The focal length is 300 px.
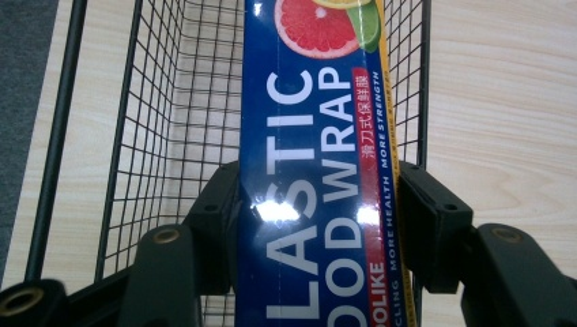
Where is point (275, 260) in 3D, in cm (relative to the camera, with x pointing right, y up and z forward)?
(-0.3, -2.5, 7.6)

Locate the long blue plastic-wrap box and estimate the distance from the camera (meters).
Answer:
[320, 170], 0.081 meters

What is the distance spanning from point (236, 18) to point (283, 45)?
161 mm

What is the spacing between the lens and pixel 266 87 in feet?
0.287

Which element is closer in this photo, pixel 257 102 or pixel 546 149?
pixel 257 102

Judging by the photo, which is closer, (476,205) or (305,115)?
(305,115)

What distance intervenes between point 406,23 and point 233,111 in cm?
16.1

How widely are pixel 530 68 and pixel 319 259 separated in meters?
0.292

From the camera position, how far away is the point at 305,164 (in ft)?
0.269

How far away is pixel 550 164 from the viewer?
247 millimetres

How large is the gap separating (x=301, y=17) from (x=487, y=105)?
8.88 inches

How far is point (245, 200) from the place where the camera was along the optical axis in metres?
0.082

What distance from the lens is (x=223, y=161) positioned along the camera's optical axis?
8.50 inches

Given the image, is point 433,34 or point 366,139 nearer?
point 366,139

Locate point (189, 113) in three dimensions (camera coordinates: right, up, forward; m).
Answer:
(-0.071, 0.036, 0.216)

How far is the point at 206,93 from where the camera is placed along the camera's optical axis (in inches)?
8.60

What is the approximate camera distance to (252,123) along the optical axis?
86mm

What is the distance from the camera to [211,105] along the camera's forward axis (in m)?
0.218
